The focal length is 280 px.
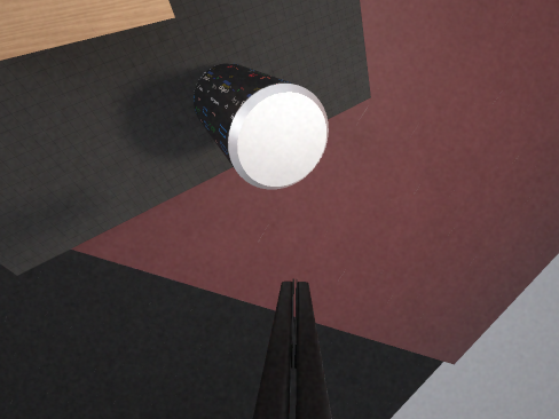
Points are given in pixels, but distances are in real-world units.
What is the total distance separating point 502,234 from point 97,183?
836 mm

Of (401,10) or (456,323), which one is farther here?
(456,323)

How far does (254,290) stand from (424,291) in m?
0.445

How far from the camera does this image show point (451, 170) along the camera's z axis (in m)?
0.465

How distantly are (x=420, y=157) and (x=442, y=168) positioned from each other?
0.221ft

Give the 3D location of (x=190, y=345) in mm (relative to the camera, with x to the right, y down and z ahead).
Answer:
(-437, 667, 1502)

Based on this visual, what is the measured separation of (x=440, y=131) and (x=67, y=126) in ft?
1.463

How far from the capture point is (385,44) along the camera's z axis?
295mm

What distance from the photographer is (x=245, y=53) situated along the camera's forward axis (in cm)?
24.2

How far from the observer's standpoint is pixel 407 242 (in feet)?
1.698

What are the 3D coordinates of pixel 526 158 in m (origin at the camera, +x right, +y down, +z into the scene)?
(0.508, -0.106, 0.554)

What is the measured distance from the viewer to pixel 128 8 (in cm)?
17.3

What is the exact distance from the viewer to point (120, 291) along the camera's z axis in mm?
1172

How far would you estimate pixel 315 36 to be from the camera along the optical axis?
258 millimetres

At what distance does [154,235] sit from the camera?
302 millimetres

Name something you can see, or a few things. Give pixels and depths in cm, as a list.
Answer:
- can (261, 124): 15.4 cm
- block (47, 0): 15.8 cm
